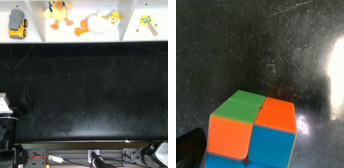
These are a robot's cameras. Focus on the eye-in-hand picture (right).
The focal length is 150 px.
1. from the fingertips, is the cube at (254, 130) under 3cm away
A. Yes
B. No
A
